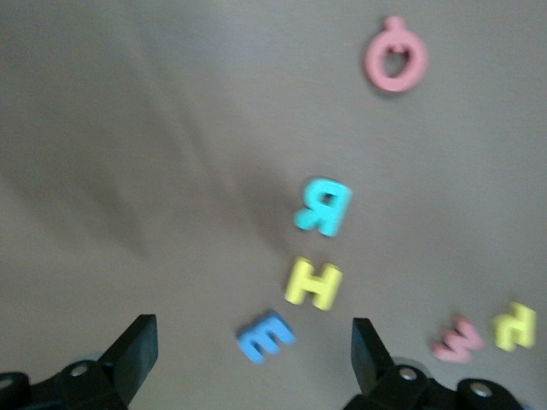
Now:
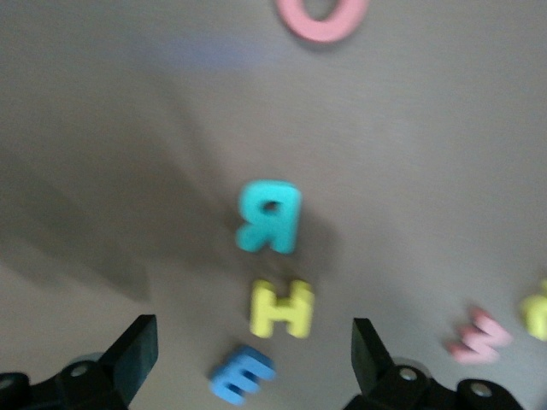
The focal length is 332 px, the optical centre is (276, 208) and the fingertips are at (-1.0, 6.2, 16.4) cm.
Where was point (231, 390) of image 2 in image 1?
[254, 348]
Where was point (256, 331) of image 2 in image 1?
[289, 298]
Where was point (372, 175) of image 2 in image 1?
[405, 192]
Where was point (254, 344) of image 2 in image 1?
[283, 310]
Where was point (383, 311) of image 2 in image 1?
[388, 303]
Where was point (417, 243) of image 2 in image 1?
[426, 252]
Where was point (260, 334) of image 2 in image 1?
[292, 300]
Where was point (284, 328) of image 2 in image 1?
[311, 299]
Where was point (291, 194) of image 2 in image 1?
[345, 192]
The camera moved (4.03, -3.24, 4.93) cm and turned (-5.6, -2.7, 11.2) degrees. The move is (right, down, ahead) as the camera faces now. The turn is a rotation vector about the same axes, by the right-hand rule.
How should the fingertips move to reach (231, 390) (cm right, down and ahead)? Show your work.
In image 1: (254, 348)
Lens distortion: small
Corrected for the turn = (254, 348) rotated by (5.6, 2.7, -11.2) degrees = (294, 311)
Disparity in y = 311 − 390 = -79 px
Pixels from centre = 311 − 208 = 103 px
Depth = (focal length × move down − pixels from centre × move ahead) / disparity = (332 × (-3.24) − 103 × 4.93) / (-79) = (-1075.68 − 507.79) / (-79) = -1583.47 / (-79) = 20.0 cm
Right of the camera = (x − centre x) × depth / focal length = (231 − 276) × 20.0 / 332 = -2.7 cm
Down from the camera = (y − centre y) × depth / focal length = (390 − 208) × 20.0 / 332 = 11.0 cm
From the fingertips = (right, down, depth) − fingertips = (-2.7, 11.0, 20.0) − (-1.0, 6.2, 16.4) = (-1.7, 4.8, 3.6) cm
Between the fingers? no
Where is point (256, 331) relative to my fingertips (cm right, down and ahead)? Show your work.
In image 1: (289, 298)
Lens distortion: small
Corrected for the turn = (289, 298) rotated by (5.6, 2.7, -11.2) degrees = (318, 259)
Disparity in y = 259 − 331 = -72 px
Pixels from centre = 259 − 208 = 51 px
Depth = (focal length × move down − pixels from centre × move ahead) / disparity = (332 × (-3.24) − 51 × 4.93) / (-72) = (-1075.68 − 251.43) / (-72) = -1327.11 / (-72) = 18.4 cm
Right of the camera = (x − centre x) × depth / focal length = (256 − 276) × 18.4 / 332 = -1.1 cm
Down from the camera = (y − centre y) × depth / focal length = (331 − 208) × 18.4 / 332 = 6.8 cm
From the fingertips = (right, down, depth) − fingertips = (-1.1, 6.8, 18.4) − (-1.0, 6.2, 16.4) = (-0.1, 0.6, 2.0) cm
Between the fingers? no
